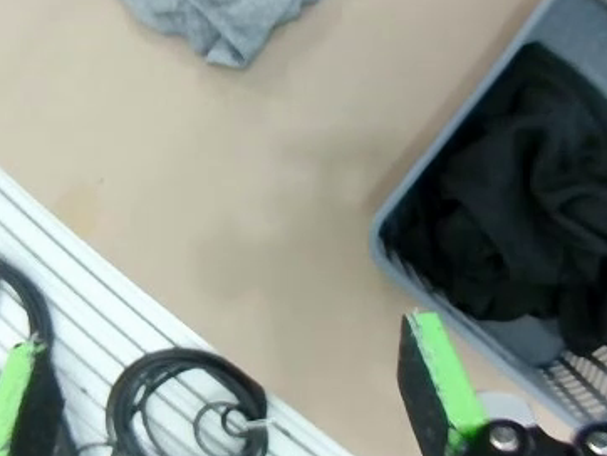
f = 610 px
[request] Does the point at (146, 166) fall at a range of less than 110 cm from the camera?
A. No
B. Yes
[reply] B. Yes
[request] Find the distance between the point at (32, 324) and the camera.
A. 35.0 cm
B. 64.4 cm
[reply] B. 64.4 cm
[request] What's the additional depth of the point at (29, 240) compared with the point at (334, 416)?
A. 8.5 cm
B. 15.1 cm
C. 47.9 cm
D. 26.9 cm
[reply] B. 15.1 cm
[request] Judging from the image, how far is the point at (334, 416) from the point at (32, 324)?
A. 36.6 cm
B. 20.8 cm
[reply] A. 36.6 cm
